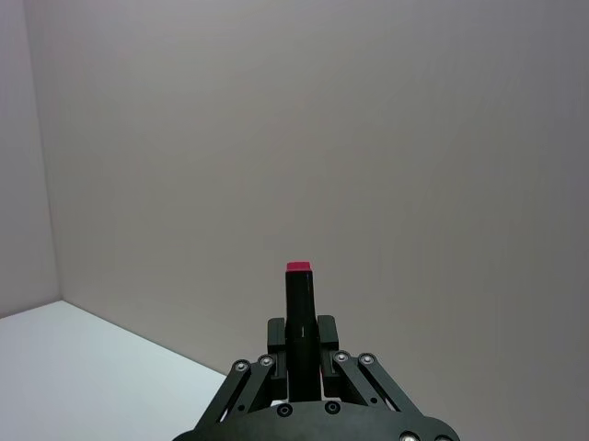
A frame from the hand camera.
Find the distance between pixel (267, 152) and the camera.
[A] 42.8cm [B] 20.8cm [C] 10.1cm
A
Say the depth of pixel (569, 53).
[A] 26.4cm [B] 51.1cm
A
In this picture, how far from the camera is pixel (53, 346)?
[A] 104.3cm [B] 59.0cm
B
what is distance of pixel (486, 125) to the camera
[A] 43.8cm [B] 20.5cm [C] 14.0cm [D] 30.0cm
D
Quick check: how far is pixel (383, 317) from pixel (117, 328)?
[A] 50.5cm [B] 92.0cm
A
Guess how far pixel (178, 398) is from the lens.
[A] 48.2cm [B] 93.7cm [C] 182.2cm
A
